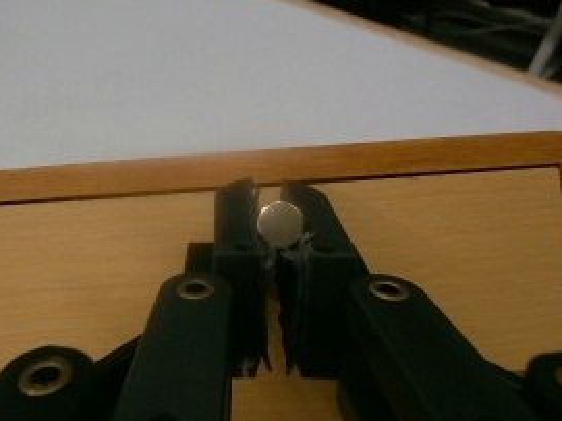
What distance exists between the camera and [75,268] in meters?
0.095

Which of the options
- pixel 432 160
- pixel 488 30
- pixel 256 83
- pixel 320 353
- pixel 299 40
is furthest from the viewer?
pixel 488 30

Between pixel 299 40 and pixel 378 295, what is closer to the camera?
pixel 378 295

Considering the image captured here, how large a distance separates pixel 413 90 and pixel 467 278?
10.87 inches

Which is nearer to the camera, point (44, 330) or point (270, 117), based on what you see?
point (44, 330)

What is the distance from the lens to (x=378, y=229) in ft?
0.347

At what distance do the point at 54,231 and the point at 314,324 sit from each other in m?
0.060

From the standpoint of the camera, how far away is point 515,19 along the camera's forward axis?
1865mm

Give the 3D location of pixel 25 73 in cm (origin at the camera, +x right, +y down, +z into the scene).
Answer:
(-21.2, -11.4, 34.7)

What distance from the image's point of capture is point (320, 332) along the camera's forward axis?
0.266 ft

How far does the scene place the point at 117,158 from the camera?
28.2 cm

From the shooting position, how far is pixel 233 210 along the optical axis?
88mm

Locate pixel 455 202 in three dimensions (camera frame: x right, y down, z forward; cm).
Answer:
(4.0, -0.2, 11.1)

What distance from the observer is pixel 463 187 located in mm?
111

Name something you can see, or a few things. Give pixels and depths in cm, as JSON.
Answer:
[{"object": "small round metal knob", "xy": [278, 222], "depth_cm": 8.5}, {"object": "board", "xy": [71, 283], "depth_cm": 9.4}]

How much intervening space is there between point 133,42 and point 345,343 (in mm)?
388

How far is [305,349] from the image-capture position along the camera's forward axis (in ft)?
0.267
